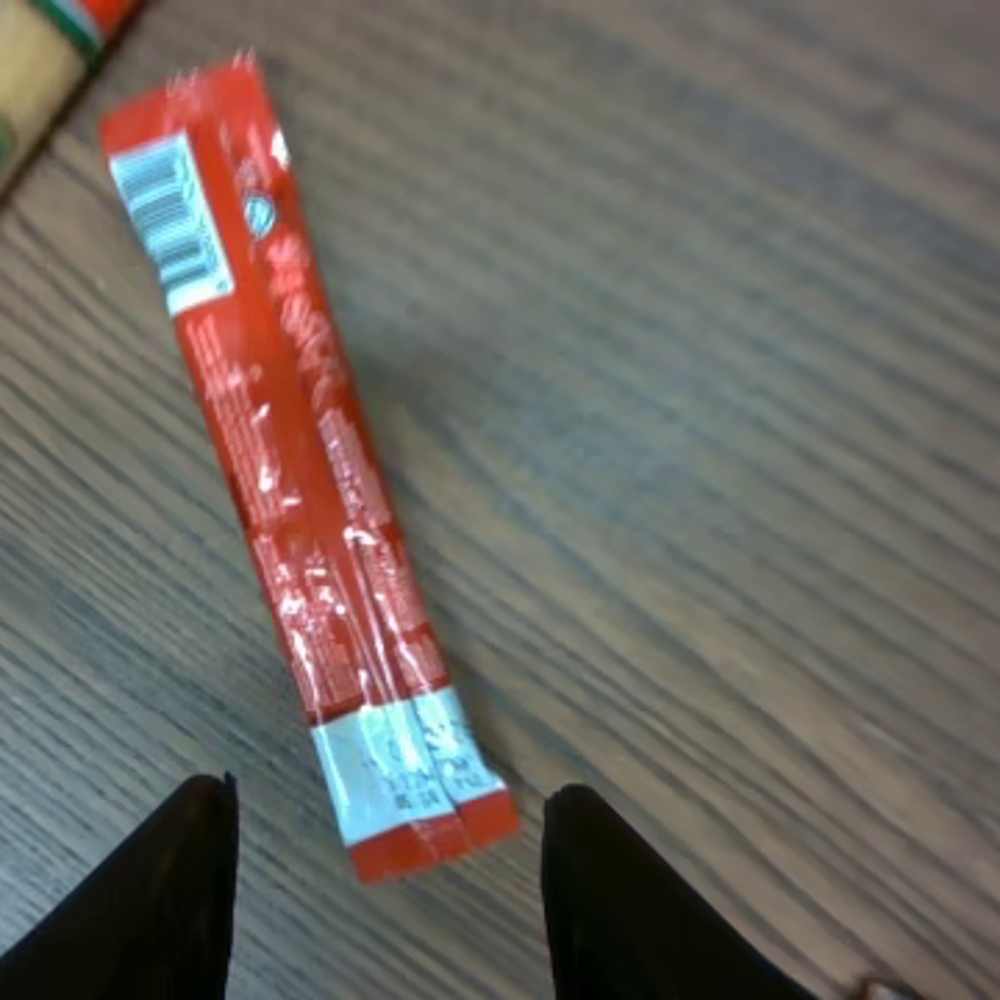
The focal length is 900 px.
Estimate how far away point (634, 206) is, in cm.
17.8
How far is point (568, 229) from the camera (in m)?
0.179
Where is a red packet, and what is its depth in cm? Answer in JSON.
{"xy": [193, 140], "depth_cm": 17.1}
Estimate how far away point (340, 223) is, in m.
0.179
